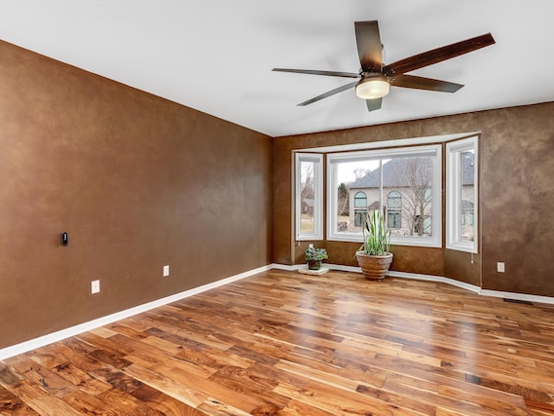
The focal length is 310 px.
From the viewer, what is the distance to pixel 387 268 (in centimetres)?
472

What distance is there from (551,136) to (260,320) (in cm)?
394

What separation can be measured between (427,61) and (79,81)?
9.63ft

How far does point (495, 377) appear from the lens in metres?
2.03

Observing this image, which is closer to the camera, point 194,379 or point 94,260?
point 194,379

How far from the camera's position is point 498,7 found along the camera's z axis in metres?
1.88

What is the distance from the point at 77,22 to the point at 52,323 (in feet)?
7.82

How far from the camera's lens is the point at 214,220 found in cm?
433

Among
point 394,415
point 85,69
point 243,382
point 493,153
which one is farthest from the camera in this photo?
point 493,153

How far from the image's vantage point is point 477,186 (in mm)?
4072

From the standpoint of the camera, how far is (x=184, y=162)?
12.7 ft

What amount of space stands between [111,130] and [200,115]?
49.3 inches

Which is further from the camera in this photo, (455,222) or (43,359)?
(455,222)

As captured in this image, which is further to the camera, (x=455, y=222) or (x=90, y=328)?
(x=455, y=222)

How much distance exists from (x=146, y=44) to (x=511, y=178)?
4.24 m

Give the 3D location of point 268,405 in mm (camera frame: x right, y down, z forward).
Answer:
(-50, 1151, 1785)

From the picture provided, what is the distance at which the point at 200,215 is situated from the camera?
13.5ft

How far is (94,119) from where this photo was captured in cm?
295

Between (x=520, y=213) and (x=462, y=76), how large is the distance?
6.48ft

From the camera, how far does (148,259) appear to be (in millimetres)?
3465

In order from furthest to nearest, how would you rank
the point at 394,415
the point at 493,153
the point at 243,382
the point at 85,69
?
the point at 493,153 > the point at 85,69 > the point at 243,382 > the point at 394,415

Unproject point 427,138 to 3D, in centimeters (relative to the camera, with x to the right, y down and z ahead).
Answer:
(221, -101, 444)

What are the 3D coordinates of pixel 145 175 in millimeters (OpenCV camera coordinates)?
(-1449, -355, 3415)
